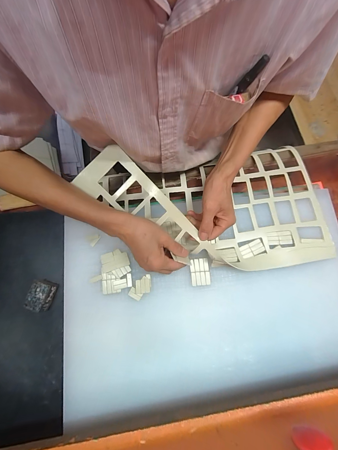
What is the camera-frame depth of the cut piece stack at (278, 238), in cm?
43.5
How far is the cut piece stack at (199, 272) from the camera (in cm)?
41.9
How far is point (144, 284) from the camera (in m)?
0.407
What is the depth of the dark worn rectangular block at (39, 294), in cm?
42.8
